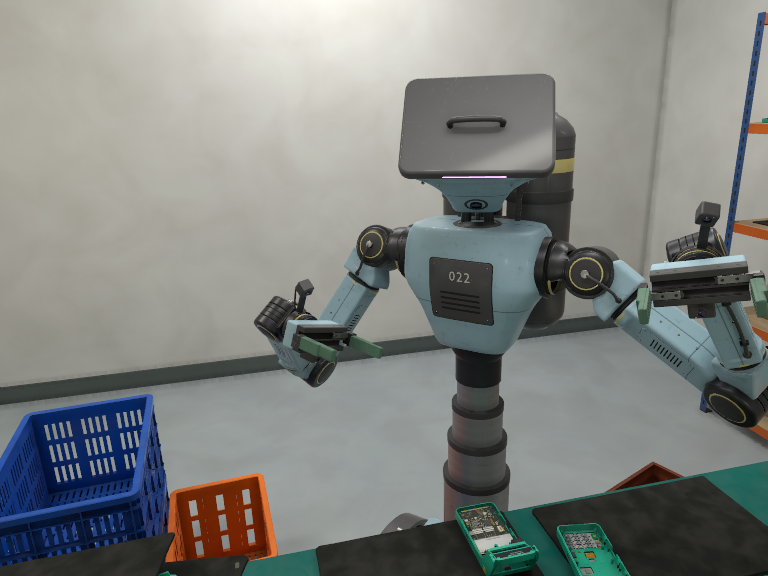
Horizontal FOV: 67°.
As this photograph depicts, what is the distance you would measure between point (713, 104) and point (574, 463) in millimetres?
2135

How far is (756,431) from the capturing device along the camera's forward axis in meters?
2.550

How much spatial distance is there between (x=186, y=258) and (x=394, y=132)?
1345 millimetres

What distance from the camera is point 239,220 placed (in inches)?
124.86

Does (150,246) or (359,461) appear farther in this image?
(150,246)

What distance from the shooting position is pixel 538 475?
7.891ft

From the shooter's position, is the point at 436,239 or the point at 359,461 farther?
the point at 359,461

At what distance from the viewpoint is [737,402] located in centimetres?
94.0

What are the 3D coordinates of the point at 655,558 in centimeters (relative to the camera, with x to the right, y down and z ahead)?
(45.0, 44.9, 95.7)

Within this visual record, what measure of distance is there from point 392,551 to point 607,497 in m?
0.433

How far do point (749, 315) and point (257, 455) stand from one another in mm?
2329

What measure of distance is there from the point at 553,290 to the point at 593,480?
149.7 cm

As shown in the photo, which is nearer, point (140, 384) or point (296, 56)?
point (296, 56)

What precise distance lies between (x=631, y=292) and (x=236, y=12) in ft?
8.474

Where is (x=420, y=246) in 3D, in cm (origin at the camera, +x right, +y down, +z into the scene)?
(7.7, -8.7, 121.3)

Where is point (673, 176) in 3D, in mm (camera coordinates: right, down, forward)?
(1765, -680, 3519)

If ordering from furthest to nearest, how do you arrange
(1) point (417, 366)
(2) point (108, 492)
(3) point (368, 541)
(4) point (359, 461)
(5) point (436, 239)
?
1. (1) point (417, 366)
2. (4) point (359, 461)
3. (2) point (108, 492)
4. (5) point (436, 239)
5. (3) point (368, 541)

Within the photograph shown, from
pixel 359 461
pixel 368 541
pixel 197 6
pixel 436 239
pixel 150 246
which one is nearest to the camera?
pixel 368 541

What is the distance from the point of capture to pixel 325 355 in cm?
94.5

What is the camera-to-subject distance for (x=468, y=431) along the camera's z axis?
52.24 inches

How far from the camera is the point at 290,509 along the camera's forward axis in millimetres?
2249

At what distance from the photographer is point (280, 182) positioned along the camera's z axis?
10.381 feet

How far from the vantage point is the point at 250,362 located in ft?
11.179
